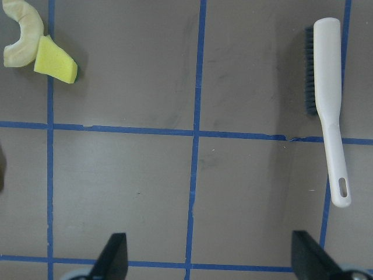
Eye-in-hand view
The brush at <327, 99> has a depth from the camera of 15.7 inches.
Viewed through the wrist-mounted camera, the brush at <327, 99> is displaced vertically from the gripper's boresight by 3.7 inches up.
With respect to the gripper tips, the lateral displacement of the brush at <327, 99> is 7.7 inches to the right.
